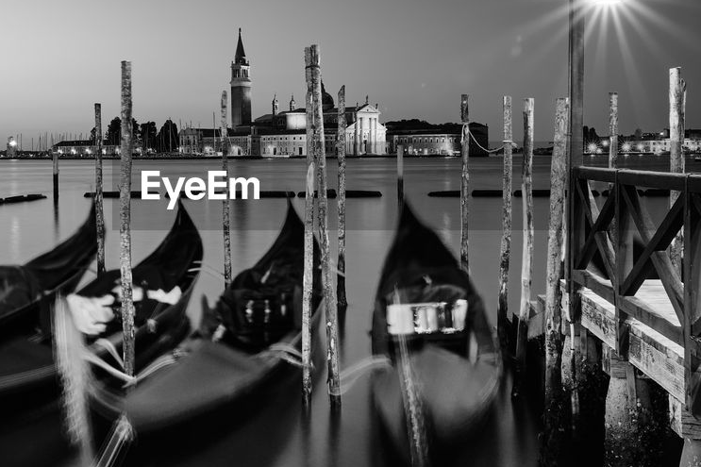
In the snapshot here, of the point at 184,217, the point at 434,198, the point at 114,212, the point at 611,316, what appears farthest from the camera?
the point at 434,198

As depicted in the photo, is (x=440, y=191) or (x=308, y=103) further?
(x=440, y=191)

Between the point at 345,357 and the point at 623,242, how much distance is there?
12.5ft

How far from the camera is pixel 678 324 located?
9.54 ft

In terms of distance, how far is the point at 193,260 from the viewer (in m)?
6.93

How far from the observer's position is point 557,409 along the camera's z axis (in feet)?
13.5

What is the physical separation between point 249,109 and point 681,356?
7824cm

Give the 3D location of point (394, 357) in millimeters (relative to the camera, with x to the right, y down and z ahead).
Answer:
(344, 997, 5584)

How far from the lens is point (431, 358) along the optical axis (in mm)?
5377

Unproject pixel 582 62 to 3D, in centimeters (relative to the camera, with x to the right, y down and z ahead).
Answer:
(122, -91, 360)

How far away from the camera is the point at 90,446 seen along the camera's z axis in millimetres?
4172

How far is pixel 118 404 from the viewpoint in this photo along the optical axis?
4.36m

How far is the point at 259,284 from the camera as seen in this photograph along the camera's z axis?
245 inches

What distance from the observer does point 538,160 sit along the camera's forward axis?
255 ft

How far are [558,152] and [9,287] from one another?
4.81 m

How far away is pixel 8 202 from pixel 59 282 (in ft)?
58.9

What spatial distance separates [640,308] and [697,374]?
1.77 feet

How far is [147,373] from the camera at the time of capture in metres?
4.80

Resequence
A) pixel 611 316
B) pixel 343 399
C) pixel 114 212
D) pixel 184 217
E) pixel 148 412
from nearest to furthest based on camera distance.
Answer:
pixel 611 316 → pixel 148 412 → pixel 343 399 → pixel 184 217 → pixel 114 212

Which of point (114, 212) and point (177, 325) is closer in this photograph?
point (177, 325)

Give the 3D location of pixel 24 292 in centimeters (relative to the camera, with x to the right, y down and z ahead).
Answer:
(-299, 55, 593)

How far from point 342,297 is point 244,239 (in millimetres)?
7425

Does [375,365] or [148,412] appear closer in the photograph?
[148,412]
